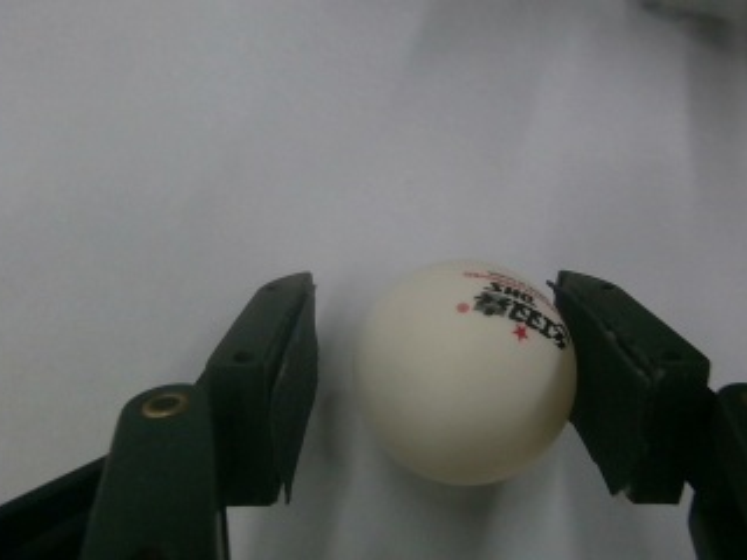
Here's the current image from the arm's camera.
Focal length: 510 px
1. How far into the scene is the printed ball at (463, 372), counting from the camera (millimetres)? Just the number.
71
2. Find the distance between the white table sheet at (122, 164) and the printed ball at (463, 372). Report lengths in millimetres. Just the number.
117
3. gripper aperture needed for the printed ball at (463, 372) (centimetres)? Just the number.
3.5
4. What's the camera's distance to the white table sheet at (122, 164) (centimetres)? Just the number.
14.0
